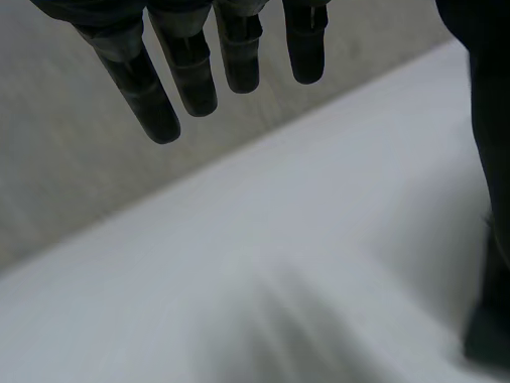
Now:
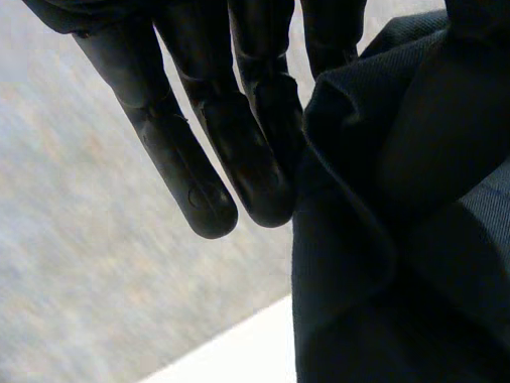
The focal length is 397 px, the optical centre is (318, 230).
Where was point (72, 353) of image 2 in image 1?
out of view
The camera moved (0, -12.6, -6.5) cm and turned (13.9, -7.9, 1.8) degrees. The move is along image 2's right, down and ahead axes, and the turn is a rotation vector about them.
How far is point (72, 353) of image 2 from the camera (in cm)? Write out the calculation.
In image 1: out of view, so can't triangulate
Depth ≈ 67.9 cm
